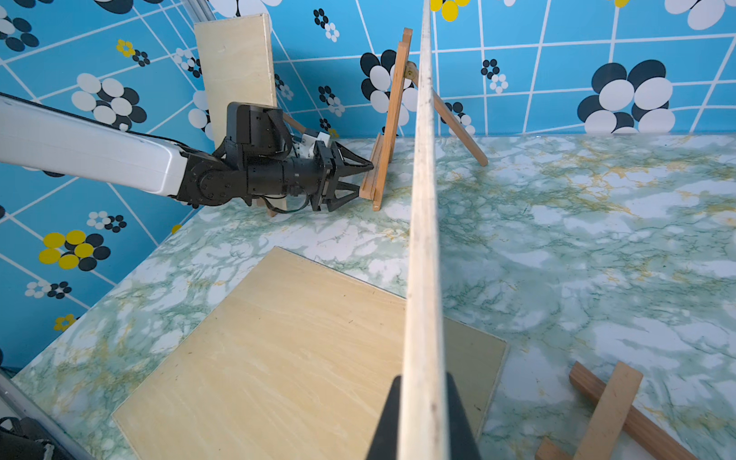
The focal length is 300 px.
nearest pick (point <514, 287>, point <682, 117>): point <514, 287>
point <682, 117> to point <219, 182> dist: 77.7 centimeters
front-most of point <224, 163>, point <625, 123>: point <224, 163>
